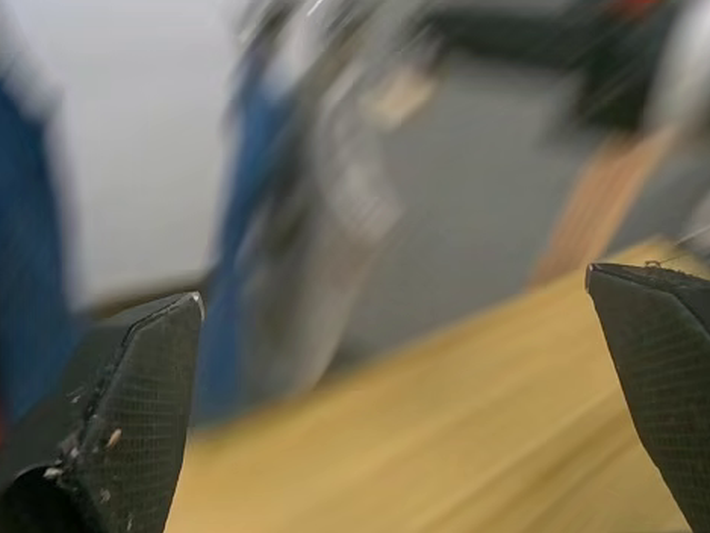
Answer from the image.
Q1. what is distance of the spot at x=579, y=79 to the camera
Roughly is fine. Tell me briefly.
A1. 8 in.

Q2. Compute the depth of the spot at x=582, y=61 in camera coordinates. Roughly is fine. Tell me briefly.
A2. Looks like 8 in.

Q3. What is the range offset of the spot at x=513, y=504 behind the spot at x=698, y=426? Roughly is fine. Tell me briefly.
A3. It's 10 in deeper.

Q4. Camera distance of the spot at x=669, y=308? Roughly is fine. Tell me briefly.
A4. Estimated at 3 in.

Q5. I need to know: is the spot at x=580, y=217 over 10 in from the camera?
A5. yes

